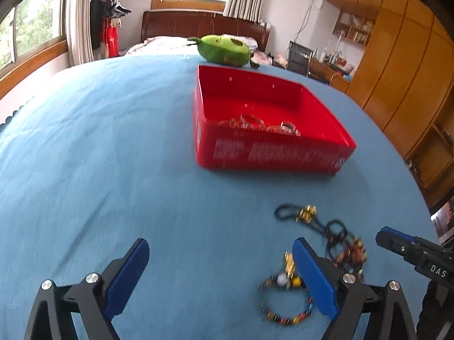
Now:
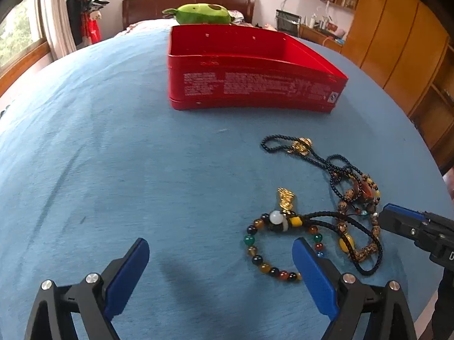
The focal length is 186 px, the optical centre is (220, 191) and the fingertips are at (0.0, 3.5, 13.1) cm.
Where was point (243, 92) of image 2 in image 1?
[264, 160]
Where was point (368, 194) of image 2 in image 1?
[357, 257]
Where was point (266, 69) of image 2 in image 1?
[287, 141]
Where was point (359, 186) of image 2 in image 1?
[349, 249]
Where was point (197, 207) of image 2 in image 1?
[218, 267]
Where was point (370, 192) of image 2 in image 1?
[359, 255]
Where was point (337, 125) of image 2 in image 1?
[339, 189]
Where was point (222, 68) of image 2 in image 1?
[249, 139]
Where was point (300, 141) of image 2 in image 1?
[306, 209]
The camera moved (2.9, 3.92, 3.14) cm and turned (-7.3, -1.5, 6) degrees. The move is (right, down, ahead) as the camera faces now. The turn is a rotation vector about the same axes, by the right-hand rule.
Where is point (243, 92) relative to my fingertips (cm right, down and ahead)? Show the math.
In image 1: (264, 160)
Lens distortion: too large to triangulate
Estimated depth ≈ 19.4 cm
Right of the camera ≈ 2.7 cm
Down from the camera ≈ -11.5 cm
Offset = (right, down, depth) - fingertips = (2.7, -11.5, 19.4) - (0.0, 3.5, 13.1) = (2.7, -15.0, 6.3) cm
If I closed now, would that point be between the fingertips? no
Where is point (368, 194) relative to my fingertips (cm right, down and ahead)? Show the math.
In image 1: (357, 257)
Lens distortion: too large to triangulate
Estimated depth ≈ 15.7 cm
Right of the camera ≈ 16.4 cm
Down from the camera ≈ 0.3 cm
Offset = (right, down, depth) - fingertips = (16.4, 0.3, 15.7) - (0.0, 3.5, 13.1) = (16.4, -3.2, 2.6) cm
If I closed now, would that point be between the fingertips? no
